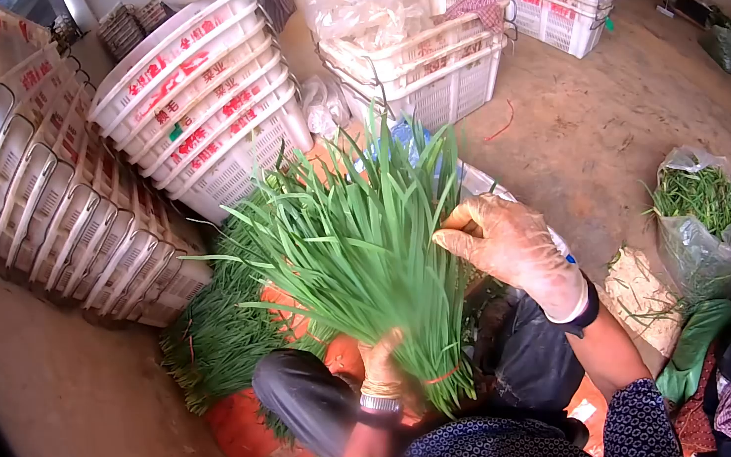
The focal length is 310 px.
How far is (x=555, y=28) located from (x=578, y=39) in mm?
168

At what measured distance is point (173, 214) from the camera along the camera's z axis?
3.168 feet

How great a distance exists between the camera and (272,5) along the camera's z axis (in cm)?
88.5

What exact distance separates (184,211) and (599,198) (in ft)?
5.265

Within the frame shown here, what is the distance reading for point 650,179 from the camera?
35.17 inches

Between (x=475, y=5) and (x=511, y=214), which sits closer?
(x=511, y=214)

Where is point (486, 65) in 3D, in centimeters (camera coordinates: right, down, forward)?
(46.1, -64.5, 100.9)

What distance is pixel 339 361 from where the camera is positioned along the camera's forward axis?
0.906m

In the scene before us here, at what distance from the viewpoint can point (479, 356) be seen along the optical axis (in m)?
0.738

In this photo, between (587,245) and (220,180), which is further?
(220,180)

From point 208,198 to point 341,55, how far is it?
2.335ft

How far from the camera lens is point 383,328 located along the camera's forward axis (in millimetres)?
409

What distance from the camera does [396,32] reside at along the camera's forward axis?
27.76 inches

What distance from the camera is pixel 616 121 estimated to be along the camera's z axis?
101.8 centimetres

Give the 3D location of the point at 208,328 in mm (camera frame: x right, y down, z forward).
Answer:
(-581, 361, 958)

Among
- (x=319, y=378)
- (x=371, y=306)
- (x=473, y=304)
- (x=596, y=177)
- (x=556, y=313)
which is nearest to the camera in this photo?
(x=556, y=313)

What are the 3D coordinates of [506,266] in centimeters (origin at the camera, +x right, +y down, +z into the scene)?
(13.7, 3.9, 27.4)

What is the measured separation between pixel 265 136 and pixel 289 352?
2.685 ft

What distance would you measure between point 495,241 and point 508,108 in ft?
3.809

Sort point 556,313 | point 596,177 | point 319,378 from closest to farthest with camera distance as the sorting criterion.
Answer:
point 556,313 < point 319,378 < point 596,177

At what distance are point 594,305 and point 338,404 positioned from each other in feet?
1.519

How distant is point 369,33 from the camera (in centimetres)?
82.2

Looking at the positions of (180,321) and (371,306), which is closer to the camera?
(371,306)
